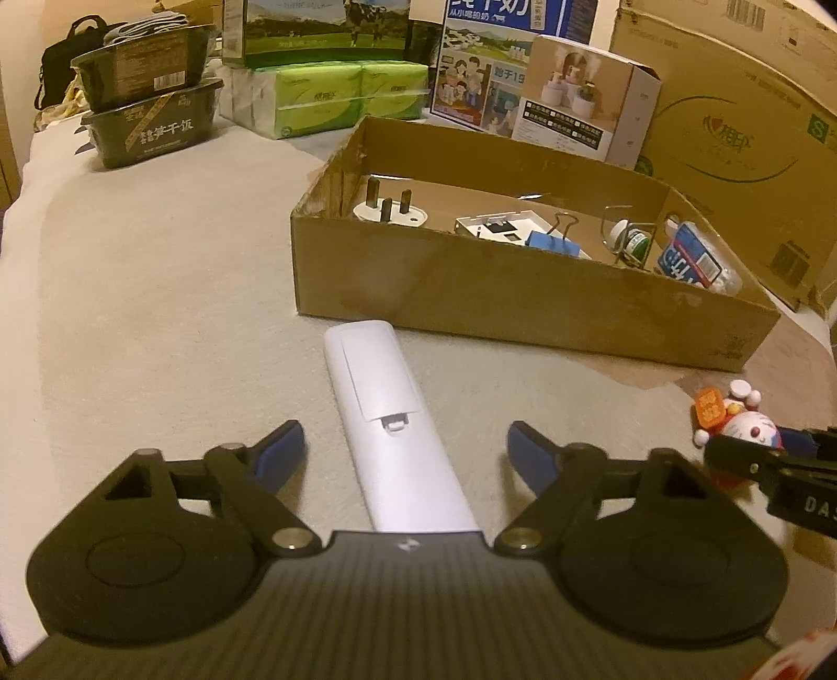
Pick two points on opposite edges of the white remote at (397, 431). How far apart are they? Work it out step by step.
Real size ≈ 3.5 cm
Edges: (351, 451), (430, 418)
Apparent size = sqrt((430 - 351)^2 + (451 - 418)^2) = 86 px
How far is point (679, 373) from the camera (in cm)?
22.3
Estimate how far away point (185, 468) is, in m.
0.083
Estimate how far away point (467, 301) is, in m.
0.201
